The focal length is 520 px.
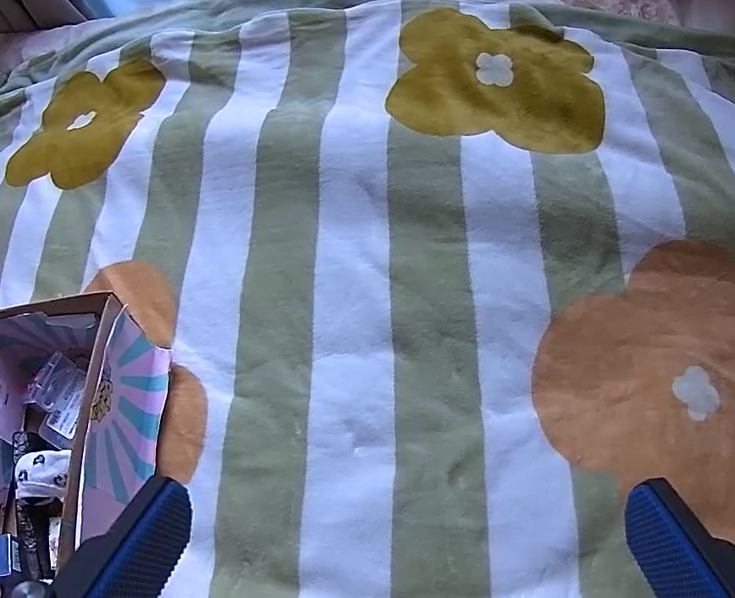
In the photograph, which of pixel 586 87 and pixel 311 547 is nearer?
pixel 311 547

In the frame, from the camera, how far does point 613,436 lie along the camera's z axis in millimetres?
361

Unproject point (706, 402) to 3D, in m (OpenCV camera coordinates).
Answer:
(0.276, 0.081, 0.352)

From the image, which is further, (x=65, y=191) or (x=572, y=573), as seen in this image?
(x=65, y=191)

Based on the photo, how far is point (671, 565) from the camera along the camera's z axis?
8.0 cm

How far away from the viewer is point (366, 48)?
0.60 m

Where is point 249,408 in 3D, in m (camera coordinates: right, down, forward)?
(-0.100, 0.091, 0.422)

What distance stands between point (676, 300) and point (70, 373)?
0.55 metres

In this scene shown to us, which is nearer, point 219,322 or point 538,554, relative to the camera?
point 538,554

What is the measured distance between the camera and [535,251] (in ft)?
1.46

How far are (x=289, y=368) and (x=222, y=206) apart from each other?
0.20m

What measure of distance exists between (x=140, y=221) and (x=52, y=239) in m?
0.12

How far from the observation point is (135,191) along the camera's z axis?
0.55 meters

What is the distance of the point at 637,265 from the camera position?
16.37 inches

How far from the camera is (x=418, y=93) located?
21.29 inches

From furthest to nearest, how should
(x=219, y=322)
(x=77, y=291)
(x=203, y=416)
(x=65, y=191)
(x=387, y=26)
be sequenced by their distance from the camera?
(x=387, y=26), (x=65, y=191), (x=77, y=291), (x=219, y=322), (x=203, y=416)

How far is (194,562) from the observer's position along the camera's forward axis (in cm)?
35.6

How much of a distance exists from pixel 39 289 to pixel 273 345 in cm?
30.6

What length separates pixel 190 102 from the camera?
609 millimetres

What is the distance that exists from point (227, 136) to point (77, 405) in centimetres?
31.9

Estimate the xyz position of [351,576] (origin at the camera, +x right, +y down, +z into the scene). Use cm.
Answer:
(-1.4, 20.1, 34.0)

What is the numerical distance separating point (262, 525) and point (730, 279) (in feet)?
1.49

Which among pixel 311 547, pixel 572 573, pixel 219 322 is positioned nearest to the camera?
pixel 572 573
